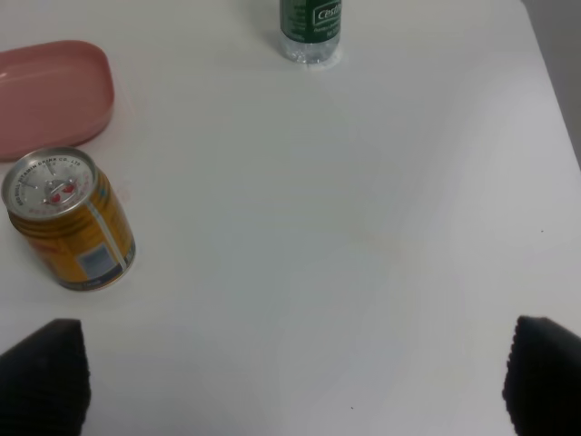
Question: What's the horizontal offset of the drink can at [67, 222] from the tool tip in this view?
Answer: Left by 138mm

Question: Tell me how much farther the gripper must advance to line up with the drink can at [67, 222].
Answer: 212mm

